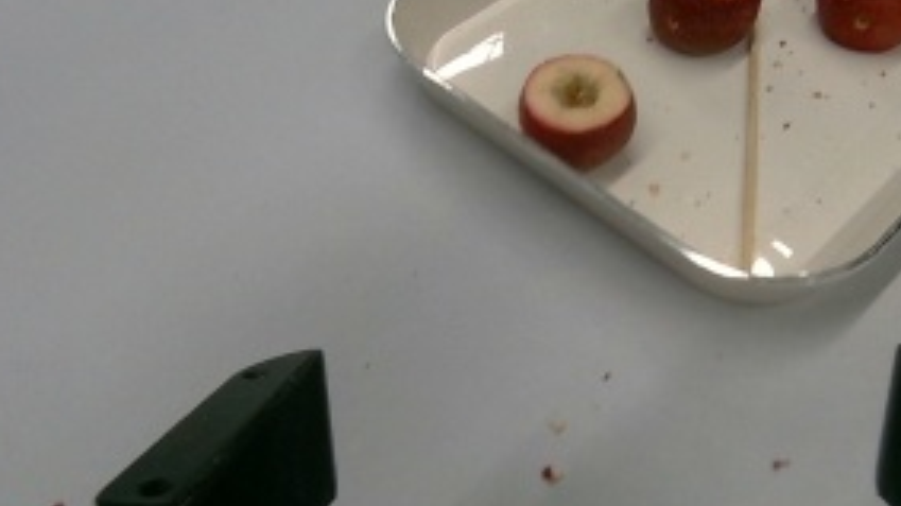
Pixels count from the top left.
1. Point to the skewer.
(749,141)
